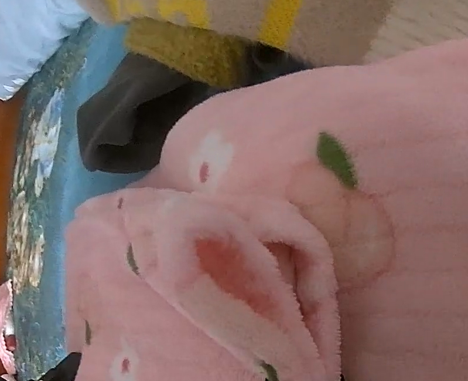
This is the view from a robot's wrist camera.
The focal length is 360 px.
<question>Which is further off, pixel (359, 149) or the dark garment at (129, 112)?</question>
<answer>dark garment at (129, 112)</answer>
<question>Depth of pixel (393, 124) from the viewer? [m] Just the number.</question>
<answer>0.10</answer>
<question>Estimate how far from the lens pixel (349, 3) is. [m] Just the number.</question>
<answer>0.13</answer>
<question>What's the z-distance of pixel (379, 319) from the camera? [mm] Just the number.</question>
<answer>99</answer>
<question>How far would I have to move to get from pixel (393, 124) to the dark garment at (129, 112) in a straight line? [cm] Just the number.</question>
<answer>17</answer>
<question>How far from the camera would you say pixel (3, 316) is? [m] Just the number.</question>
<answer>0.67</answer>
